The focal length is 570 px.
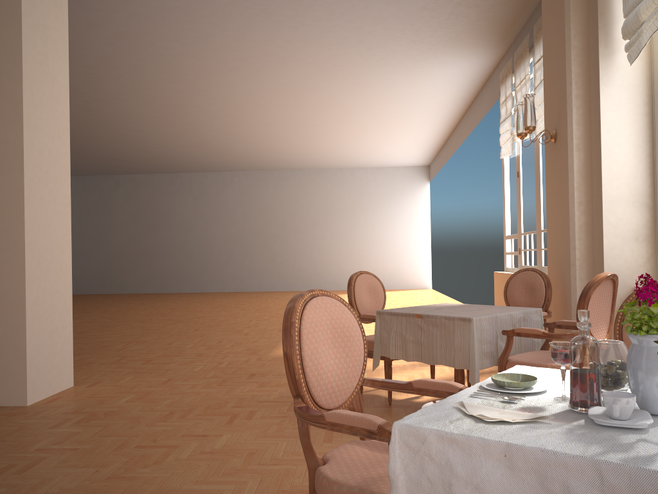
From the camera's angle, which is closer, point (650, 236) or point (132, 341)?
point (650, 236)

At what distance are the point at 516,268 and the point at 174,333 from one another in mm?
4864

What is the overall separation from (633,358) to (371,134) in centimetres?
1286

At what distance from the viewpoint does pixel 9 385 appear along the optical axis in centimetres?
416

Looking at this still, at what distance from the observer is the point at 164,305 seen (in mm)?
13664

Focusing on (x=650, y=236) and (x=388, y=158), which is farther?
(x=388, y=158)

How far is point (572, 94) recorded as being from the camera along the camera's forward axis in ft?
13.6

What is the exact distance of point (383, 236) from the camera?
1858cm

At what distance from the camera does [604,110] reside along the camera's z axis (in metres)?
3.95

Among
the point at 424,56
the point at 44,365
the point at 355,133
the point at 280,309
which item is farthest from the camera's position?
the point at 355,133

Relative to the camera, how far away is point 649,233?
3.92 meters

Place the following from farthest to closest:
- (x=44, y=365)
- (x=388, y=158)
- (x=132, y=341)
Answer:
(x=388, y=158), (x=132, y=341), (x=44, y=365)

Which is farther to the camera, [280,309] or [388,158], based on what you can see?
[388,158]

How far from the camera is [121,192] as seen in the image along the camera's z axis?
19.2m

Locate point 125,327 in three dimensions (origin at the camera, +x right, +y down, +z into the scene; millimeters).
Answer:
(-3238, 1173, 9071)

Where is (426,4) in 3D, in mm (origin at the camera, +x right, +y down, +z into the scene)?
(1144, -2932, 6695)

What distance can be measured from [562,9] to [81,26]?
18.8 feet

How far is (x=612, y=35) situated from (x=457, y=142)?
29.3 feet

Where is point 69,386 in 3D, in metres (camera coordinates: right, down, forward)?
(-2.16, 1.10, 4.74)

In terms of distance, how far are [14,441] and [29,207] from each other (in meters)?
1.74

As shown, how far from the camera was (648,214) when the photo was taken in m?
3.92

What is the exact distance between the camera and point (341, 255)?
61.2 feet

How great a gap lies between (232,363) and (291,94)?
6052mm
